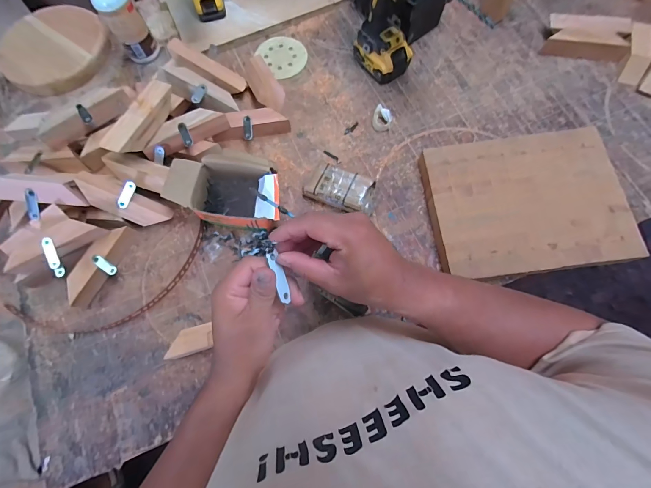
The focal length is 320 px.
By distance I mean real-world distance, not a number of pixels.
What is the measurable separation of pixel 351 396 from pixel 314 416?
0.105ft

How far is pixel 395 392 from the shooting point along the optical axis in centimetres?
23.0

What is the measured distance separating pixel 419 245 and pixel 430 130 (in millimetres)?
253

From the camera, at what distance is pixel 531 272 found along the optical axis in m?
0.54

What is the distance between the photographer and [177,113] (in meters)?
0.64

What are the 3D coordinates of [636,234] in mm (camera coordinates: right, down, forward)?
(522, -16, 540)

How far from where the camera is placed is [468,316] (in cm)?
30.8

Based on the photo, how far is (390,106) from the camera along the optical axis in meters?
0.69

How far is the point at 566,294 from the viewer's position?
1.42m

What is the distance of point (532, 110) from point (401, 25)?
32.9cm

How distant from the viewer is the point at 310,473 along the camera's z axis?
0.642ft

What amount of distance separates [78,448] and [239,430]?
17.61 inches

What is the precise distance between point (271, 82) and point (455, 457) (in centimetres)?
65.4

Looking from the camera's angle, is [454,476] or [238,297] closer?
[454,476]

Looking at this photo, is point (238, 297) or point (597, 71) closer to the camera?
point (238, 297)

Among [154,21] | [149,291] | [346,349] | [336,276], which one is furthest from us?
[154,21]

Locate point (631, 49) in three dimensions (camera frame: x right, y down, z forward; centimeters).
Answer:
(64.5, -41.1, 67.9)

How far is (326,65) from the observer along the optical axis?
729mm

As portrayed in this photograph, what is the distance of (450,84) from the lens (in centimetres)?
70.0

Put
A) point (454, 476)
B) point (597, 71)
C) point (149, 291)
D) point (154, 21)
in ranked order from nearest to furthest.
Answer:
point (454, 476)
point (149, 291)
point (597, 71)
point (154, 21)

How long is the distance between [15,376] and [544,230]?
961 mm

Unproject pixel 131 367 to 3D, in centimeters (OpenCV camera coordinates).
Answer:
(-33.4, 21.2, 55.3)

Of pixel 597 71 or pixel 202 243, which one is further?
pixel 597 71
